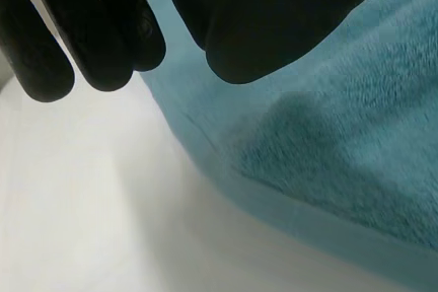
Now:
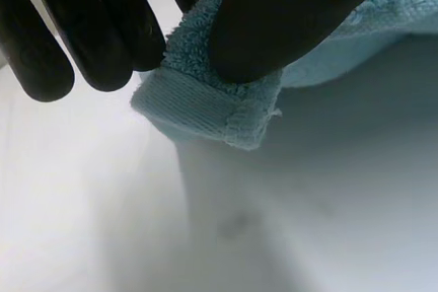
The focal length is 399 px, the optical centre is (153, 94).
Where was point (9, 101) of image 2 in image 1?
[18, 108]
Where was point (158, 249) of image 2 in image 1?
[183, 238]
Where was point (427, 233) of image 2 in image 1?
out of view
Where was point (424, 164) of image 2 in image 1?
out of view
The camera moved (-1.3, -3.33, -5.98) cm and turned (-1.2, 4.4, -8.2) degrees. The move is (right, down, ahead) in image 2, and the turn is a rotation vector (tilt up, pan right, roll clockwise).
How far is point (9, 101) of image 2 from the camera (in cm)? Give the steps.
In image 1: (18, 108)
Lens distortion: small
With the camera's turn undone = (18, 108) rotated by (1.2, -4.4, 8.2) degrees = (-17, 78)
Disparity in x = -17 - 9 = -26 px
Pixels from centre = -17 - 153 = -170 px
Depth = (focal length * move right - pixels from centre * move ahead) / disparity = (399 * (-1.3) - (-170) * (-5.98)) / (-26) = (-518.7 - 1016.6) / (-26) = -1535.3 / (-26) = 59.0 cm
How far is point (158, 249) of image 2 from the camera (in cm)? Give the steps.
In image 1: (183, 238)
Lens distortion: small
With the camera's turn undone = (183, 238) rotated by (1.2, -4.4, 8.2) degrees = (132, 229)
Disparity in x = 132 - 158 = -26 px
Pixels from centre = 132 - 153 = -21 px
Depth = (focal length * move right - pixels from centre * move ahead) / disparity = (399 * (-1.3) - (-21) * (-5.98)) / (-26) = (-518.7 - 125.58) / (-26) = -644.28 / (-26) = 24.8 cm
